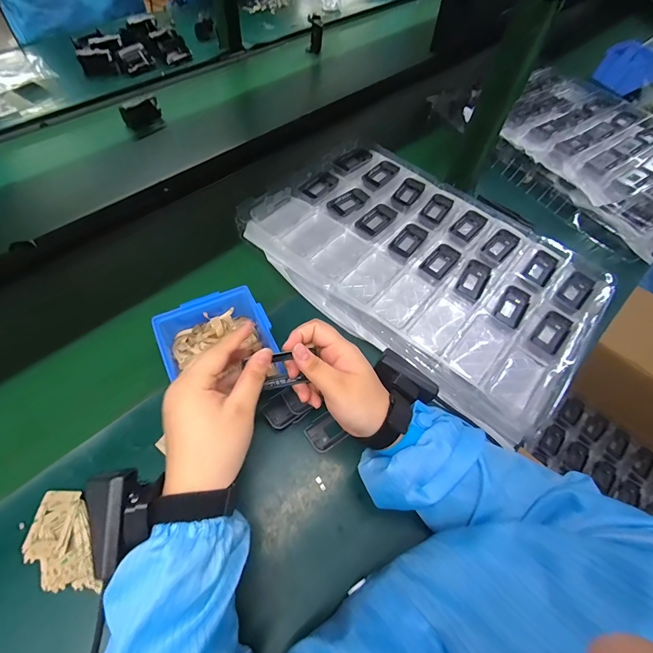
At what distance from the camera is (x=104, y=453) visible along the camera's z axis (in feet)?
1.323

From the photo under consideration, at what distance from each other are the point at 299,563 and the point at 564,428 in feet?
2.394

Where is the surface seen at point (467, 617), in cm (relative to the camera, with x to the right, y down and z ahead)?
(9.5, 19.7, 23.9)

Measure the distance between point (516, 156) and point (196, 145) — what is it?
71.2cm

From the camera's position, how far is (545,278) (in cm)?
52.4

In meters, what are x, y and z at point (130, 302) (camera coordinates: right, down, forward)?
(-0.385, -0.047, 0.693)

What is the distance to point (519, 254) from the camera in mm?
543

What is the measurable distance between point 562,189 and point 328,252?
18.20 inches

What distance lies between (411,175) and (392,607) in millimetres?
596

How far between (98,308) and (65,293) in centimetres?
5.7

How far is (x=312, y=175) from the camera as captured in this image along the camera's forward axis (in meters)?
0.609

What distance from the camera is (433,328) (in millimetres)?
472

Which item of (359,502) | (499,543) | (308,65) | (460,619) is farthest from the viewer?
(308,65)

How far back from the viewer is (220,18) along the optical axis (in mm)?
814

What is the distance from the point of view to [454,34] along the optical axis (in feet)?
2.398

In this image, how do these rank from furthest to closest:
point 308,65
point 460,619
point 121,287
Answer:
1. point 308,65
2. point 121,287
3. point 460,619

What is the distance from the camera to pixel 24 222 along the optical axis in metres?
0.706

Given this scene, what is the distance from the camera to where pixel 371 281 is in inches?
19.84

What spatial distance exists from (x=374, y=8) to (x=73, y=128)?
1.006 metres

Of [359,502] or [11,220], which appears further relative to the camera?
[11,220]

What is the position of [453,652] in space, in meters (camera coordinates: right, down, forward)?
(0.080, 0.207, 0.224)

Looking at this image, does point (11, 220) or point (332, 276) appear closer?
point (332, 276)

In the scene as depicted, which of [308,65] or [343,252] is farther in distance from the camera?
[308,65]
